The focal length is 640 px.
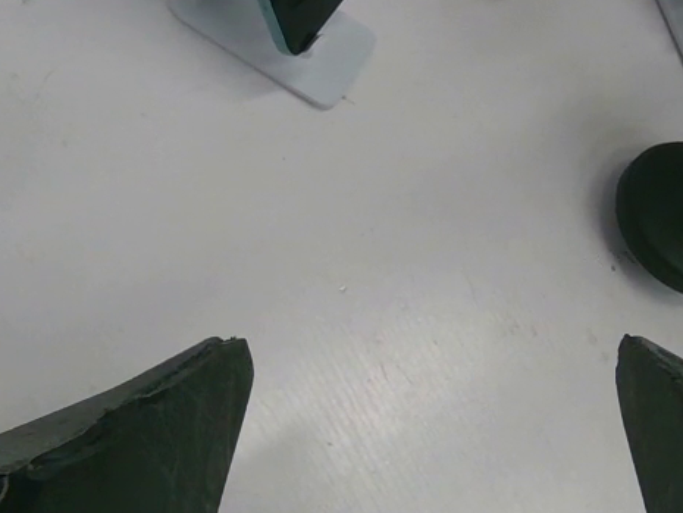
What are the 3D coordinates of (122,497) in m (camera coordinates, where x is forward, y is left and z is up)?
(0.097, 0.031, -0.035)

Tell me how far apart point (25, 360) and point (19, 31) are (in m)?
0.18

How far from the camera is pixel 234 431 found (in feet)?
0.47

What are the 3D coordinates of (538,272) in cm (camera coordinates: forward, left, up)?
(39.1, -12.5, -1.0)

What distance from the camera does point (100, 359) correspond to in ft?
1.07

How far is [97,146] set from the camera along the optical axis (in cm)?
35.6

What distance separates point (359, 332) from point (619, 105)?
10.33 inches

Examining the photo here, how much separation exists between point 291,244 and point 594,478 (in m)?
0.22

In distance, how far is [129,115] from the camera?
36.4 centimetres

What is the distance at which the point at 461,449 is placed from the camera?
348 millimetres

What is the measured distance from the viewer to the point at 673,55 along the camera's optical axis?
1.555 ft

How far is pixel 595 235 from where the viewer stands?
409 millimetres

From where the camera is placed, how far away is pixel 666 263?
0.37 meters

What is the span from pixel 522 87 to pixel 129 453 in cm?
39.4

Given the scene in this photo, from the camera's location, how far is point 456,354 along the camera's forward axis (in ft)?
1.19

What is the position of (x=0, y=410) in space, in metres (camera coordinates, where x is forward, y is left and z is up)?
(0.311, 0.153, -0.070)

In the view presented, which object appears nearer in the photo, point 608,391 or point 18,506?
point 18,506

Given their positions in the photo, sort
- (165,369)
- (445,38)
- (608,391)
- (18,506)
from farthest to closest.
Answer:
(445,38) → (608,391) → (165,369) → (18,506)

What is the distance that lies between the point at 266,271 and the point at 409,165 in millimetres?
110

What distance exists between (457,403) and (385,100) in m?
0.19

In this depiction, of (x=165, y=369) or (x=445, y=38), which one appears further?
(x=445, y=38)

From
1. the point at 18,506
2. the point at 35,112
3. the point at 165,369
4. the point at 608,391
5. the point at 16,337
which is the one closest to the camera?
the point at 18,506

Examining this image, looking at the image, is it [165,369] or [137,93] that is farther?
[137,93]
